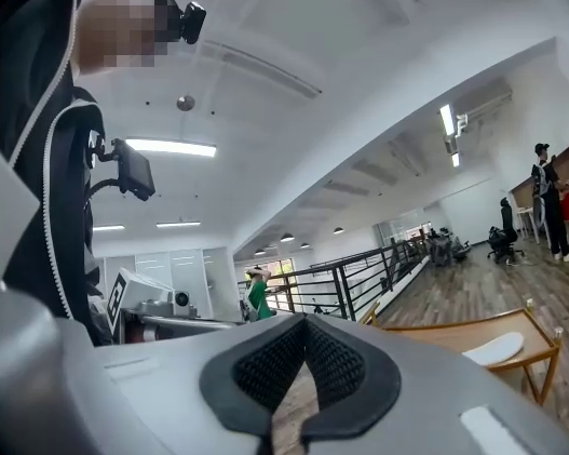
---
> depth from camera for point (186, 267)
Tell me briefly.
4.88 meters.
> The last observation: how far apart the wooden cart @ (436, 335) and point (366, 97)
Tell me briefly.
2.21 meters or so.
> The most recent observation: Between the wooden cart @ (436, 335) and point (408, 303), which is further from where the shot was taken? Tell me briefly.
Point (408, 303) is more distant.
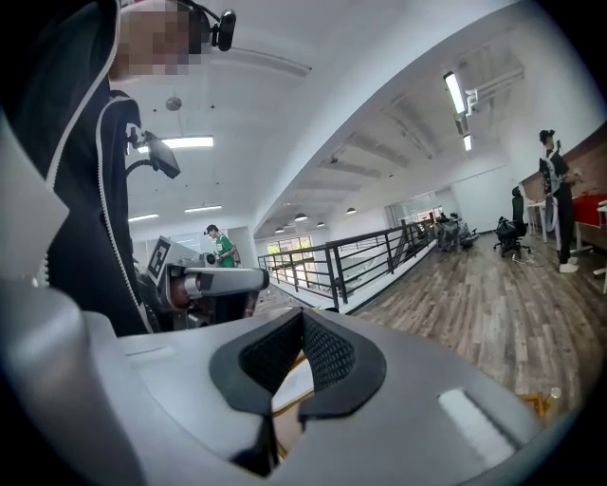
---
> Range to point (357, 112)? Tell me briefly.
The depth is 1.03 meters.
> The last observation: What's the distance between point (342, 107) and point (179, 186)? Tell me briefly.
It's about 4.95 meters.
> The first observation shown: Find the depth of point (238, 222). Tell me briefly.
5.36 meters, roughly.
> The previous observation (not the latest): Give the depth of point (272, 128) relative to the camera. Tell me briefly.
I'd estimate 2.78 meters.
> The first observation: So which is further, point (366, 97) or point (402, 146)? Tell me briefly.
Probably point (402, 146).
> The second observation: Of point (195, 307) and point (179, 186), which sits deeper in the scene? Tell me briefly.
My answer is point (179, 186).
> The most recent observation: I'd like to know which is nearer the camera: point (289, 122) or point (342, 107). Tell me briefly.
Point (342, 107), it seems.
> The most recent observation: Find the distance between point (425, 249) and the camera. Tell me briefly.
It's about 3.71 meters away.
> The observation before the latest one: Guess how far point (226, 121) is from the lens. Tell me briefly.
The depth is 2.48 meters.
